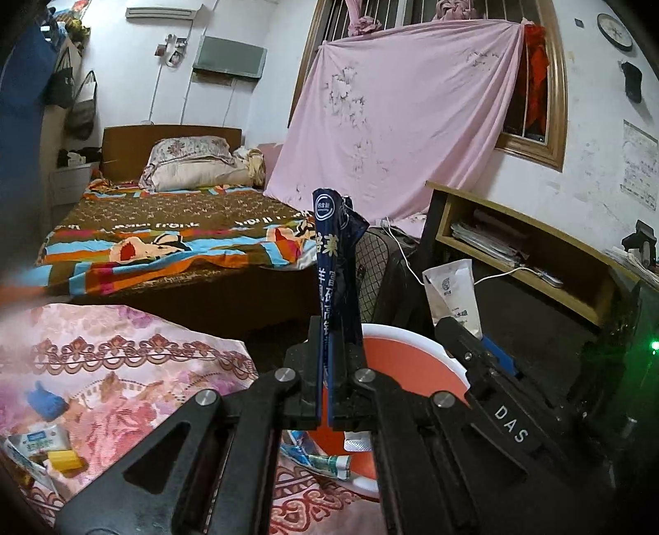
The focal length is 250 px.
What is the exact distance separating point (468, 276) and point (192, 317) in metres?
0.632

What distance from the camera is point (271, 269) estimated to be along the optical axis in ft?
2.294

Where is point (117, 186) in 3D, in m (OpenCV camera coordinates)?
(-1.664, -0.606, 1.450)

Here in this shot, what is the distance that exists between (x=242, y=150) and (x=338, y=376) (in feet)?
7.812

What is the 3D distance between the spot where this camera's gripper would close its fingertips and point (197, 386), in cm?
13.8

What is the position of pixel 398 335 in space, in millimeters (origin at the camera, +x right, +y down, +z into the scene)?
(118, 119, 388)

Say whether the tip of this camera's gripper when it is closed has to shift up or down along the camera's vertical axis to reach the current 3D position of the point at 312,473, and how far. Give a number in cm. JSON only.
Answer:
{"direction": "down", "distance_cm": 12.8}

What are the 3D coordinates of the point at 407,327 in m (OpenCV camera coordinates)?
(0.267, 0.211, 0.769)

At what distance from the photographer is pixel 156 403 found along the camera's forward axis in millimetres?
146

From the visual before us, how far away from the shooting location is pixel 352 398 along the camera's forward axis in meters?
0.073

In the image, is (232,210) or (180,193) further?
(180,193)

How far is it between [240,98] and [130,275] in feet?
7.965

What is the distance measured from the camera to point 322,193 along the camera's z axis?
11.1 cm

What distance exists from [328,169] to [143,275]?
1.189 m

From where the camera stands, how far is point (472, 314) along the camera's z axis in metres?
0.168

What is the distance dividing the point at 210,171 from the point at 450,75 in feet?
5.674

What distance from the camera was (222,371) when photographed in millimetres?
218

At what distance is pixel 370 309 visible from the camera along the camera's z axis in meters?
0.841

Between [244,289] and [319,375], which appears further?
[244,289]

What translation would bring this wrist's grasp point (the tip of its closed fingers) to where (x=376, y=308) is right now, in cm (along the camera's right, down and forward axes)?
(17.2, 11.9, 69.6)

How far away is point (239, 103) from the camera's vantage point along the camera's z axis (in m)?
2.149

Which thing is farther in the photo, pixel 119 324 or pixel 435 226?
pixel 435 226

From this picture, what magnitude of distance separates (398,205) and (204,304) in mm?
893

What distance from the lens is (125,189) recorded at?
142.8 cm

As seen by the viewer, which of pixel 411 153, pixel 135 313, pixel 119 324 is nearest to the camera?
pixel 119 324

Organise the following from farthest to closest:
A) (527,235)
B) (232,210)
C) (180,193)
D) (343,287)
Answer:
(180,193), (232,210), (527,235), (343,287)

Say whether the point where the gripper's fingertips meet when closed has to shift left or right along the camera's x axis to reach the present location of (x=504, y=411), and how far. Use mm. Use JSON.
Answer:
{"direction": "right", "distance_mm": 78}
